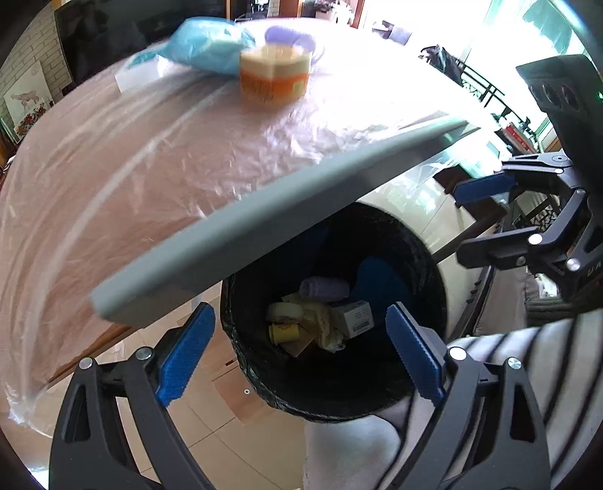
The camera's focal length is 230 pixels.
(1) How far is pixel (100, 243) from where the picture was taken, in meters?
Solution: 0.087 meters
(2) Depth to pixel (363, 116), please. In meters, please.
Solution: 0.146 meters
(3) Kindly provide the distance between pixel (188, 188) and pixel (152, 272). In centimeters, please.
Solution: 5.3 centimeters
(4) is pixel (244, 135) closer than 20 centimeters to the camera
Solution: Yes
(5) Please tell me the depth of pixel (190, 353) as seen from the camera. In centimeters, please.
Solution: 8.3 centimeters
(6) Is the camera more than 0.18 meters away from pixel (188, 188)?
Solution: No
